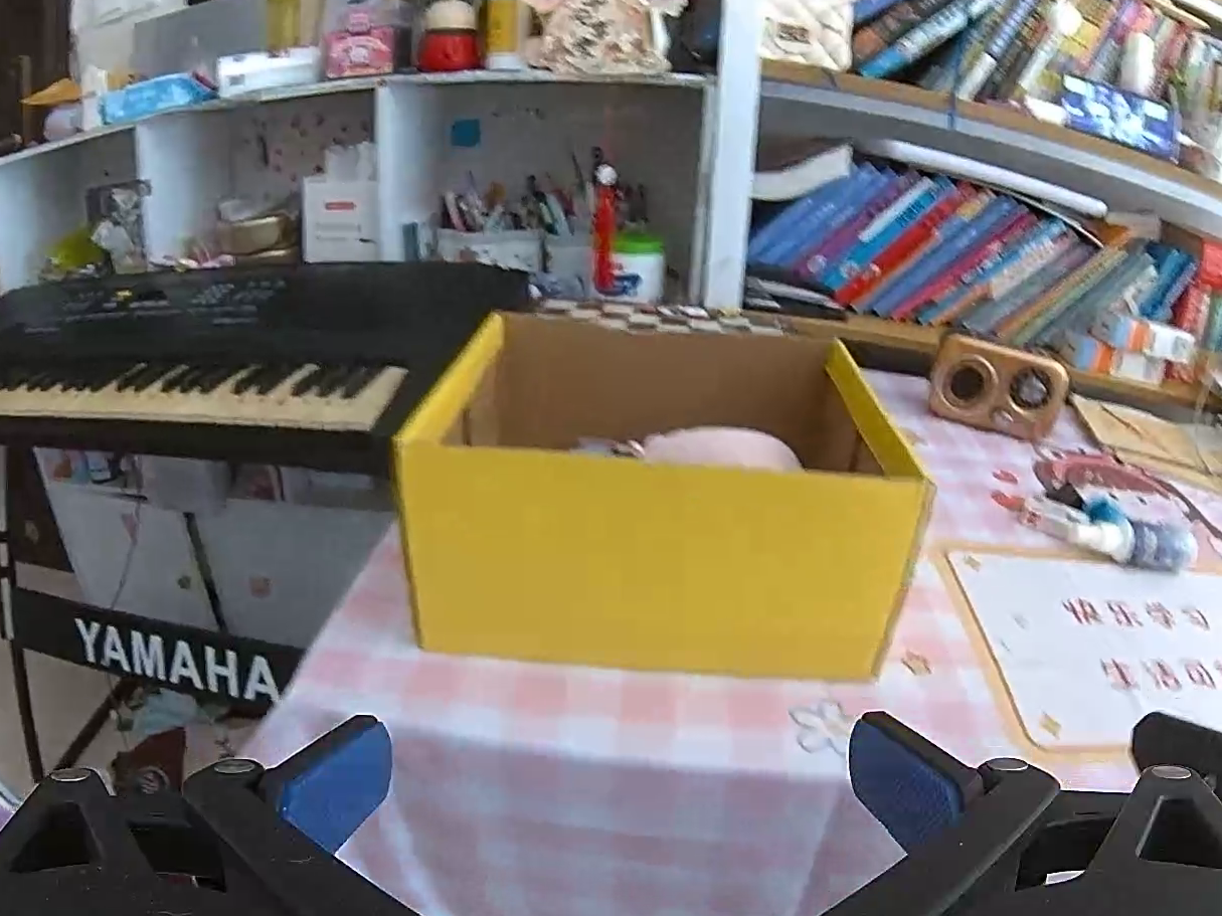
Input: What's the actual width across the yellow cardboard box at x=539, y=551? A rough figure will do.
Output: It's about 236mm across.
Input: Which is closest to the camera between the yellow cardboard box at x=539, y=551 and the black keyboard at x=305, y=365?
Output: The yellow cardboard box is in front.
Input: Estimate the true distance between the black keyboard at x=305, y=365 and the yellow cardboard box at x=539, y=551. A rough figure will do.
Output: About 472mm.
